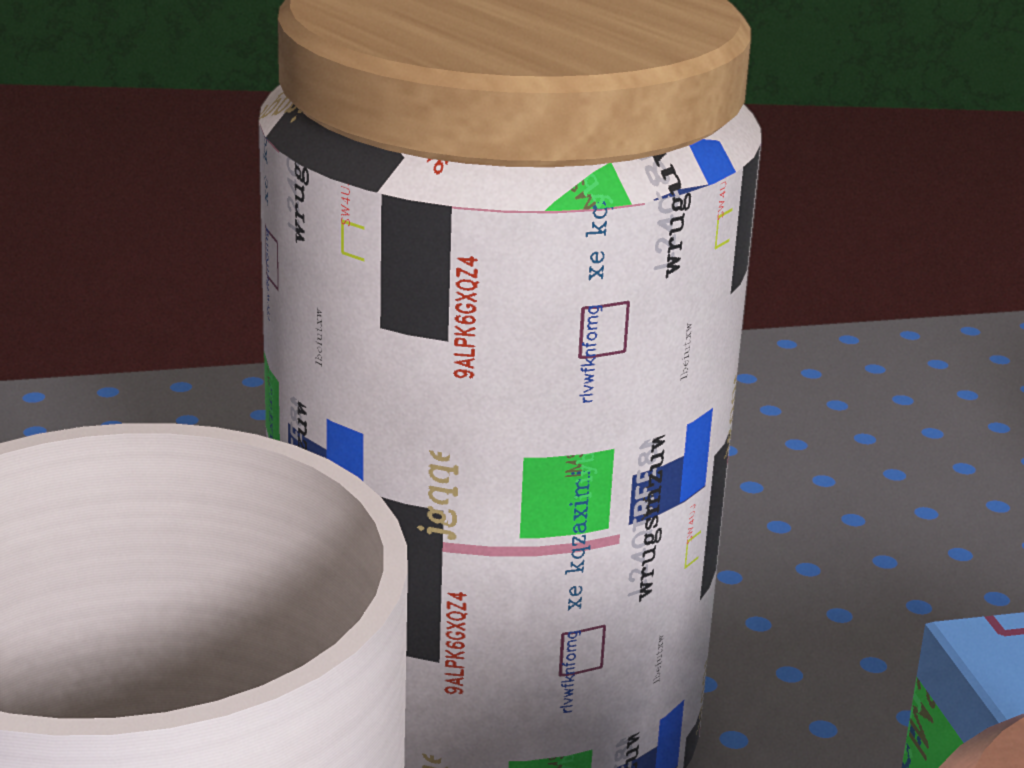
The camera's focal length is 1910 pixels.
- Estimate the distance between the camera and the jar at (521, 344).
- ~30.9 cm
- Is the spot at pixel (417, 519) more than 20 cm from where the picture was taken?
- Yep
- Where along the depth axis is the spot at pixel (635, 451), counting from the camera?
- ~32.5 cm
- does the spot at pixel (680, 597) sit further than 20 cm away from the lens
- Yep
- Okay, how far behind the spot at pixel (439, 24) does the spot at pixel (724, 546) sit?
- ~14.8 cm
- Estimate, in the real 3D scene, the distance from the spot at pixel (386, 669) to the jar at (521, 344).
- ~8.8 cm
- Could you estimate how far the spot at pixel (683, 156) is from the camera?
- ~31.1 cm
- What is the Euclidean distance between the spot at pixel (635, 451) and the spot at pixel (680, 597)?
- ~3.9 cm
